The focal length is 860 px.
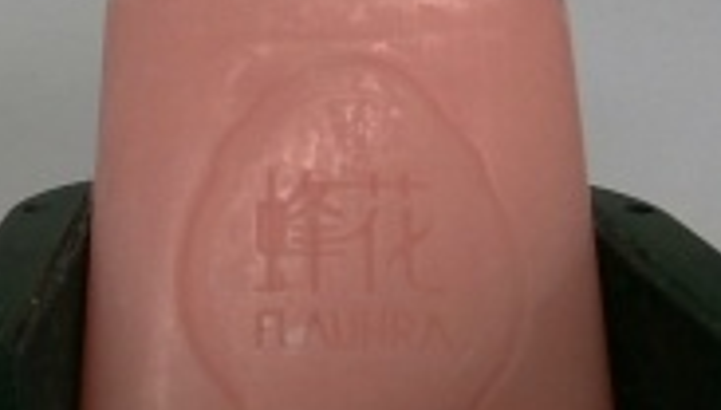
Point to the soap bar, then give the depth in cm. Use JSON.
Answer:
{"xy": [348, 317], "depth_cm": 7.5}

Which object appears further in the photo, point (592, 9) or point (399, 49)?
point (592, 9)

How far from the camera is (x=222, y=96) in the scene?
7.9 centimetres

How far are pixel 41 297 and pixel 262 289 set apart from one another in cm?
1.9

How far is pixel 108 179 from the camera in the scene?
0.259 ft

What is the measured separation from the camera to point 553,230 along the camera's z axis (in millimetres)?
83

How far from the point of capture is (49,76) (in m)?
0.171

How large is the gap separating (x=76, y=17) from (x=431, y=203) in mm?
125

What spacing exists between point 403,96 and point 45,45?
118mm

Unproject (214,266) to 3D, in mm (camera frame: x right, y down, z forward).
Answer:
(-13, 5, 75)

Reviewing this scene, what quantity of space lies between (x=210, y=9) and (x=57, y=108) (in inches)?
3.91

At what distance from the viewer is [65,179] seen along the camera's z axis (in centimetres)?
16.4

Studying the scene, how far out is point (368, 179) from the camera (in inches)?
3.09

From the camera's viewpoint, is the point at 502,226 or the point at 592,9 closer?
the point at 502,226

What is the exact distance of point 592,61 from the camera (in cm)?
19.4

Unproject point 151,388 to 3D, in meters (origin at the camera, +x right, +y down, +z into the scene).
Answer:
(-0.018, 0.016, 0.073)

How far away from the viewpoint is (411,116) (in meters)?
0.081
